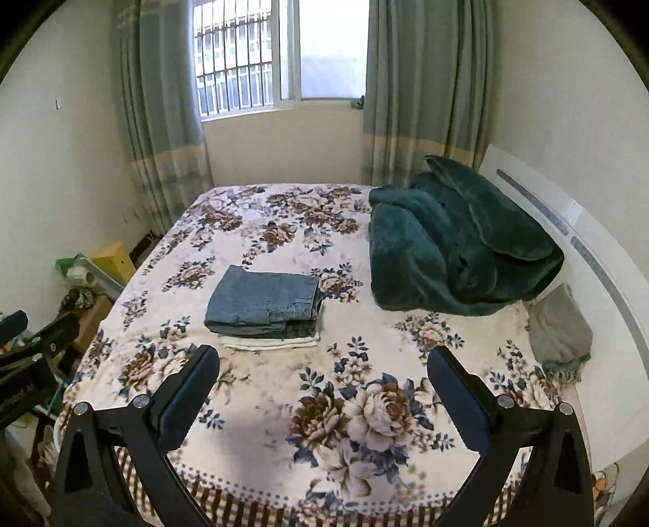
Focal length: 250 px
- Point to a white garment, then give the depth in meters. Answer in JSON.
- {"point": [271, 342], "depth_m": 0.748}
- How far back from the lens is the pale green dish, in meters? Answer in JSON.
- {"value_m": null}
